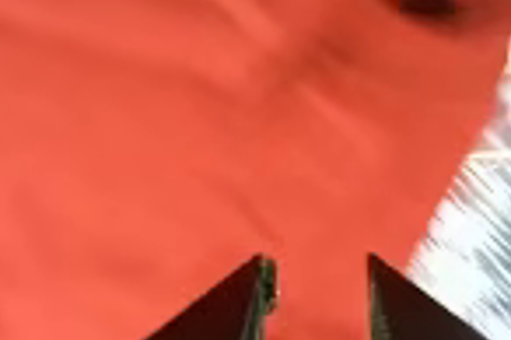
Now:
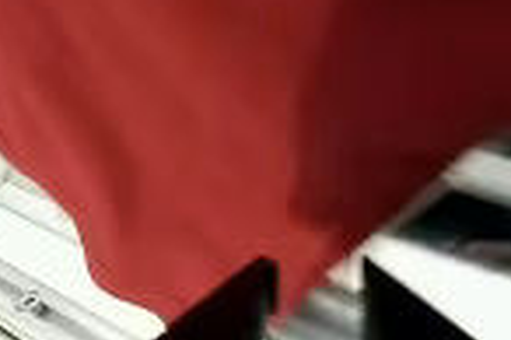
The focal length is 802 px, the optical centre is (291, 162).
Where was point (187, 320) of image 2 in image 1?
on the gripper
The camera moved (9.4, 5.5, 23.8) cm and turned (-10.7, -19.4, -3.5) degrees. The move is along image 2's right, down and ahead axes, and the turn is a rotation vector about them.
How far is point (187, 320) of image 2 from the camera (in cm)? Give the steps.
In image 1: it moves with the camera, so can't triangulate
Depth by eye ≈ 13.1 cm
